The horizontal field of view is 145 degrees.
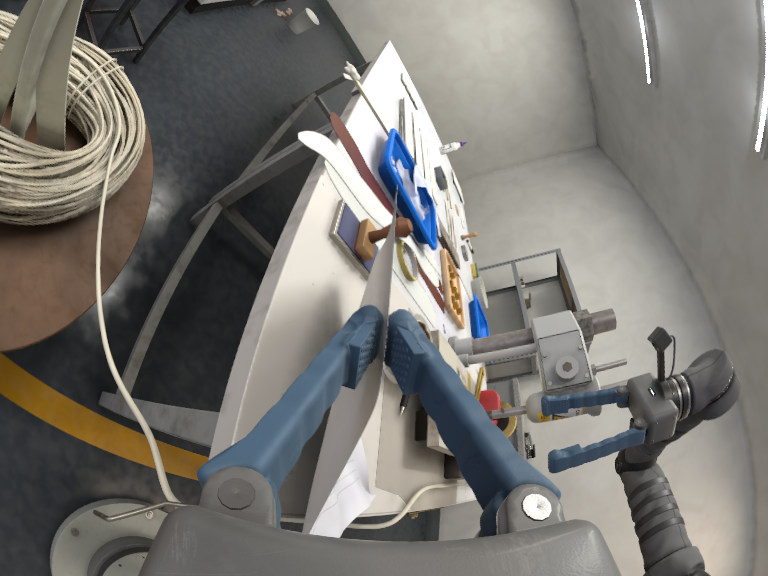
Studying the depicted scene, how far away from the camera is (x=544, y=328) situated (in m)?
0.62

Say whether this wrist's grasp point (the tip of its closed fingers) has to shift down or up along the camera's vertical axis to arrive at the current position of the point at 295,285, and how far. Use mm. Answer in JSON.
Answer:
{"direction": "up", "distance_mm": 28}

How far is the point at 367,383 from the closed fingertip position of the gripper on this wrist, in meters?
0.03

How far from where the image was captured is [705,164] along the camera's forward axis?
1.33 metres

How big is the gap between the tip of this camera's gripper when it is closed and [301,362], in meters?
0.14

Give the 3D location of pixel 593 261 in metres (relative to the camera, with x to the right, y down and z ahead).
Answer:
(2.258, -0.286, 2.737)

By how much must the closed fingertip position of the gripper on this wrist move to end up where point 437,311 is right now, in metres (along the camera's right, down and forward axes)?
(0.137, 0.035, 0.589)

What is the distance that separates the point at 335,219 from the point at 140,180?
0.49m

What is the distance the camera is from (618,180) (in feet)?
10.15

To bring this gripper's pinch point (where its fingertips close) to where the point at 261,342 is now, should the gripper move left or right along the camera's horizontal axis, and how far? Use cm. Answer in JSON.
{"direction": "left", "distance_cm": 10.3}

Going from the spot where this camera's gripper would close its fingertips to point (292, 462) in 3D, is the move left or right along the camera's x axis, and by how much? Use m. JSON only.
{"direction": "left", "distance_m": 0.029}

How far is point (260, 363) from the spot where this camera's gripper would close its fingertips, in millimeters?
125

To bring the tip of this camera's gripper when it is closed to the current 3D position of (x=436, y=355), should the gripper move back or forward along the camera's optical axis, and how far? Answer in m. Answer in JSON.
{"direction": "back", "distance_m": 0.038}

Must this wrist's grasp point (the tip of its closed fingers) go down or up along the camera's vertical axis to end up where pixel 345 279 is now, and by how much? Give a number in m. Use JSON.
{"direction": "up", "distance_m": 0.036}

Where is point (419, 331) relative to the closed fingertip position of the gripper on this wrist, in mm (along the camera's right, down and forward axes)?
(19, -3, -19)

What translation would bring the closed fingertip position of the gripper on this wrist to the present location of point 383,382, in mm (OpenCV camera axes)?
(0, 110, 247)

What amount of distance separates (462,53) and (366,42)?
4.035 ft

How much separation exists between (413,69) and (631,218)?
331.1 centimetres

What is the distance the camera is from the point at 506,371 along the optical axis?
2.60 meters

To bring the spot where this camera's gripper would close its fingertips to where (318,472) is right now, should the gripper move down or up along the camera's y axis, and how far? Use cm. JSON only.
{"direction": "down", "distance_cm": 10.0}
